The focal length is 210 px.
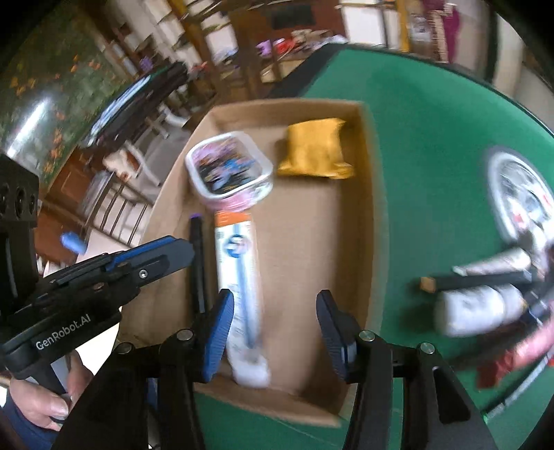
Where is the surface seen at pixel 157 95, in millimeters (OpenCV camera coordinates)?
(-803, -986, 1045)

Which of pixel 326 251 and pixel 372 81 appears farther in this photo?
pixel 372 81

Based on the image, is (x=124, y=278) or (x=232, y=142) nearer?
(x=124, y=278)

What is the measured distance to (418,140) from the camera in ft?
0.644

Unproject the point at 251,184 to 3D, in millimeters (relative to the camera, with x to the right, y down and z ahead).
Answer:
(-20, -47, 178)

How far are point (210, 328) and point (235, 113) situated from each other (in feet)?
0.872

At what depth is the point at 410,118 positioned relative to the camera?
0.214 m

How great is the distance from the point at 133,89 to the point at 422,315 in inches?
75.88

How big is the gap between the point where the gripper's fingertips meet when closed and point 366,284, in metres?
0.062

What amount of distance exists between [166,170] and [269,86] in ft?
4.095

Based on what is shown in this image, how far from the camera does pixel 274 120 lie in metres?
0.245

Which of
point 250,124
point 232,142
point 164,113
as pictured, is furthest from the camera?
point 164,113

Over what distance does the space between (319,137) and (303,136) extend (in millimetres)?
16

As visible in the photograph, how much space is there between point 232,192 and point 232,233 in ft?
0.117

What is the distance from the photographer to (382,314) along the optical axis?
0.142m

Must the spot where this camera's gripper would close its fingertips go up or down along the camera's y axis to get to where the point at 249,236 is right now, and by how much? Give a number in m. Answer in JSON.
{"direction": "up", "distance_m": 0.038}

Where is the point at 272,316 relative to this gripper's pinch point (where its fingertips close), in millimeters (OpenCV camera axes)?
(-3, 24, 29)

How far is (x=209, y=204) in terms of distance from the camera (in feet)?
0.612

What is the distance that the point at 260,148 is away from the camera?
235mm

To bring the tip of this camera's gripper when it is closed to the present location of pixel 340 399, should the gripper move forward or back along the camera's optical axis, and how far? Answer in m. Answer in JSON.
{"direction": "back", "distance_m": 0.026}

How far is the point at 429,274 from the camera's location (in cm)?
14.2

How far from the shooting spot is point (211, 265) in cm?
18.7

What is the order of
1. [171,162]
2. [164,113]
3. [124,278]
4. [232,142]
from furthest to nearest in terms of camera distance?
1. [171,162]
2. [164,113]
3. [232,142]
4. [124,278]

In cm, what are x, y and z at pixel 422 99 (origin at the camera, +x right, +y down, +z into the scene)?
(23.9, -22.5, 22.3)

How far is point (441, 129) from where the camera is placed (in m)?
0.193

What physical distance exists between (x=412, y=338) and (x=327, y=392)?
0.078 meters

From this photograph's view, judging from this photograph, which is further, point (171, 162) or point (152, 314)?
point (171, 162)
